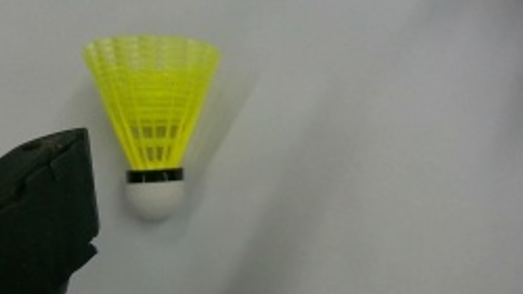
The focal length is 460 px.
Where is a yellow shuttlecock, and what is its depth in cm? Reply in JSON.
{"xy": [152, 70], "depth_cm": 19.2}
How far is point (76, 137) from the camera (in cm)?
8.6
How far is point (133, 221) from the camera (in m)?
0.219
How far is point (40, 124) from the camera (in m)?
0.233
